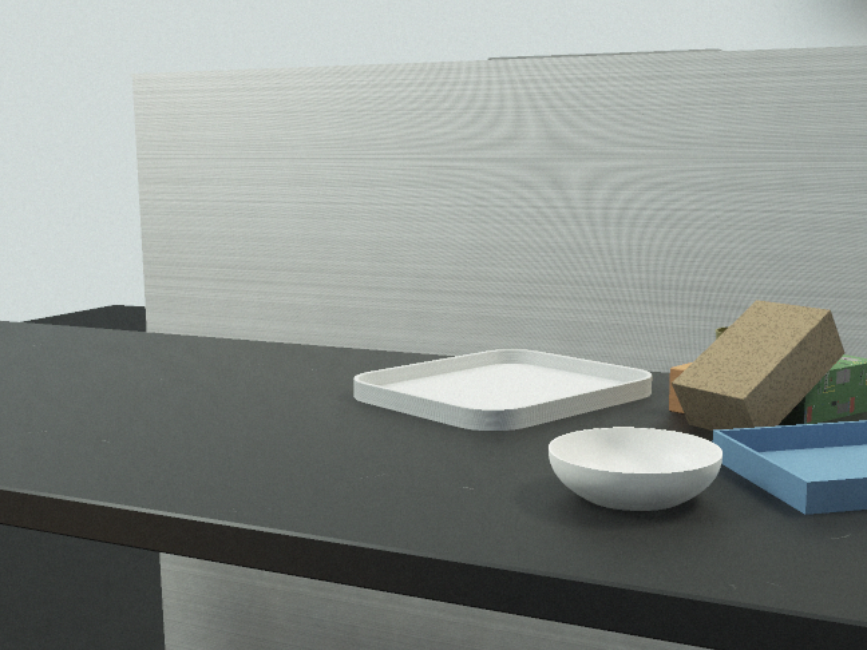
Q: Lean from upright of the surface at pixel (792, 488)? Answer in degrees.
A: 0
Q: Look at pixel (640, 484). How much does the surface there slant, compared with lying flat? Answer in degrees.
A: 76
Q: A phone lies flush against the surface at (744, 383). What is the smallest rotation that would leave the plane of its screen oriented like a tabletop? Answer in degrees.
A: 31
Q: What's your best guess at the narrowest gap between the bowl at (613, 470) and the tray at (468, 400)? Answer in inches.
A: 6
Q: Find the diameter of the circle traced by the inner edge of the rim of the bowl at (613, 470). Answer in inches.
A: 5
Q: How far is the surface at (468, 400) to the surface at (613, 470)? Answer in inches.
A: 11
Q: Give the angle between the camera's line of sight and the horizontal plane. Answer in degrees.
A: 9
